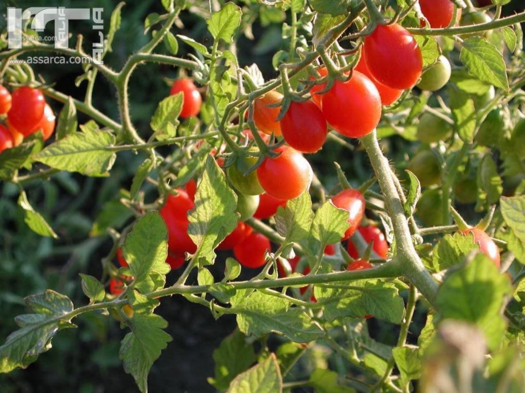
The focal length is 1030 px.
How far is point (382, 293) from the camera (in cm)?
45.2
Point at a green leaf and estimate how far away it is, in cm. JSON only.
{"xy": [212, 213], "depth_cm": 45.5}
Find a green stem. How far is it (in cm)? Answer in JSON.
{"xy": [400, 222], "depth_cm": 46.2}
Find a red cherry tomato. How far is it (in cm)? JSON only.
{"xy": [352, 106], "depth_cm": 44.1}
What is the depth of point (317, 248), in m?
0.469
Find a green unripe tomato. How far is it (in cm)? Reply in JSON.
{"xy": [243, 179], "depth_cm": 48.8}
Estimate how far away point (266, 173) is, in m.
0.467
